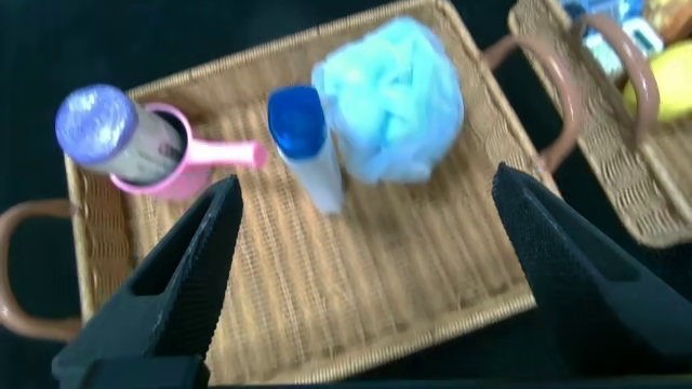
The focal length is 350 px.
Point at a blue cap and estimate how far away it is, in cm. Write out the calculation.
Position in the image: (294, 109)
Edges: (289, 87), (304, 158)
Apparent size = √((304 − 289)² + (158 − 87)²) = 73 px
Actual size ≈ 4.2 cm
Distance from the camera = focal length × actual size ÷ apparent size = 350 × 4.2 ÷ 73 = 20.1 cm
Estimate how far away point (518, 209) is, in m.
0.106
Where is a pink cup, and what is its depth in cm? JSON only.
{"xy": [184, 184], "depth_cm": 33.9}
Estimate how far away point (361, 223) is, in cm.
35.3
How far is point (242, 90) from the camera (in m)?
0.374
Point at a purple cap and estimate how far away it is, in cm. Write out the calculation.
Position in the image: (97, 119)
Edges: (64, 152), (123, 93)
Apparent size = √((123 − 64)² + (152 − 93)²) = 83 px
Actual size ≈ 6.2 cm
Distance from the camera = focal length × actual size ÷ apparent size = 350 × 6.2 ÷ 83 = 26.1 cm
